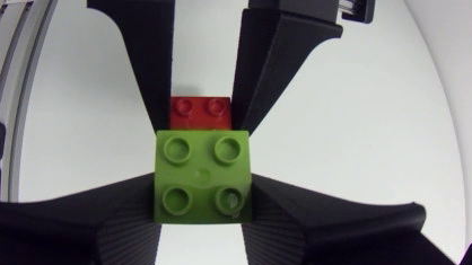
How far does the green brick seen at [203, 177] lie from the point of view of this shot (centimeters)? Depth: 8.2 centimeters.
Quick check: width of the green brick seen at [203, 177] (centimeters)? The green brick seen at [203, 177]: about 3.2 centimeters.
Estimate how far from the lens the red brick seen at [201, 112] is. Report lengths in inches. Approximately 5.1 inches.
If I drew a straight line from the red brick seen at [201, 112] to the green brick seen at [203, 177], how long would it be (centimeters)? 5.1 centimeters
